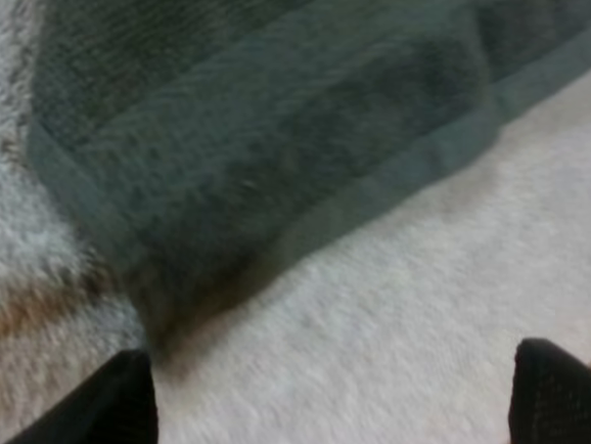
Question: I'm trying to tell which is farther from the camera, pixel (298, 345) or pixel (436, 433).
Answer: pixel (436, 433)

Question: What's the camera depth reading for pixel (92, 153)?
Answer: 136 mm

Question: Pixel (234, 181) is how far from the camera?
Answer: 155 mm

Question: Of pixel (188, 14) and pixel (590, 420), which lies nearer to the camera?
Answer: pixel (590, 420)

